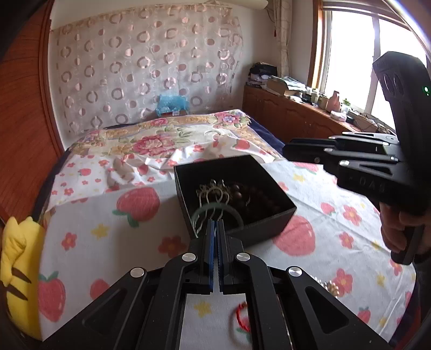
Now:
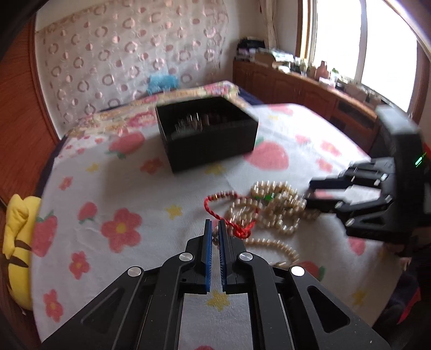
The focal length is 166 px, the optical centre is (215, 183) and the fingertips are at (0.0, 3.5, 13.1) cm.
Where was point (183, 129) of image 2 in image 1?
[206, 199]
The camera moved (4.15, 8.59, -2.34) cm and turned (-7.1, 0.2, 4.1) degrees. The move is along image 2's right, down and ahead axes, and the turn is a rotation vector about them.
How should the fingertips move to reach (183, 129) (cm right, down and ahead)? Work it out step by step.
Match in image 1: (206, 199)
Lens distortion: small
Without the rotation = (206, 199) rotated by (7.1, -0.2, -4.1) degrees = (206, 179)
Shift in y = 179 - 129 = 50 px
Pixels from centre = 179 - 183 = -4 px
Depth = (focal length * move down - pixels from centre * move ahead) / shift = (166 * 8.59 - (-4) * (-2.34)) / 50 = (1425.94 - 9.36) / 50 = 1416.58 / 50 = 28.3 cm
Right of the camera ~ -5.8 cm
Down from the camera ~ -9.8 cm
From the fingertips = (right, down, depth) - fingertips = (-5.8, -9.8, 28.3) - (0.0, 3.5, 13.1) = (-5.8, -13.3, 15.2) cm
Between the fingers? no
